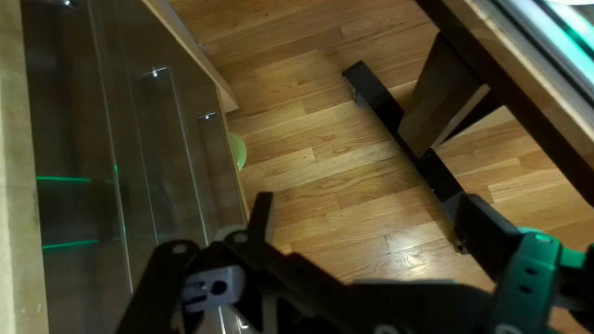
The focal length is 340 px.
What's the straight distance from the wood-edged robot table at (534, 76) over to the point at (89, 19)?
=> 0.517 metres
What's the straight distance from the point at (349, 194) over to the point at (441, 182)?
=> 0.295 metres
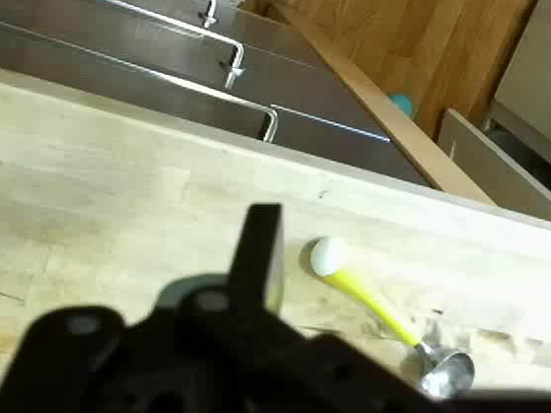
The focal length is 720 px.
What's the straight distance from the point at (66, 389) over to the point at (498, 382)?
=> 0.538 metres
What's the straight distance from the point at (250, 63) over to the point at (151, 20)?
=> 0.115 metres
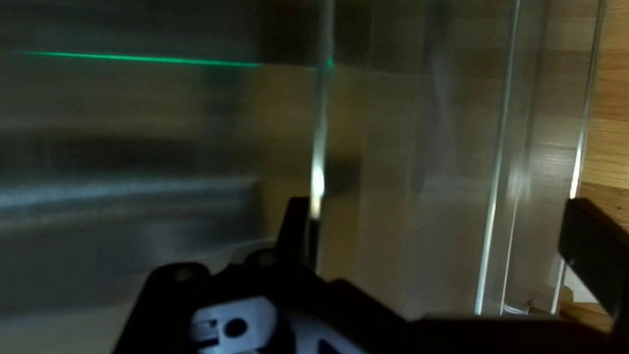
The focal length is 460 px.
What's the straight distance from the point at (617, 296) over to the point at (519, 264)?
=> 0.390 metres
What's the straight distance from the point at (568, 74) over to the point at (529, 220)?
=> 0.158 metres
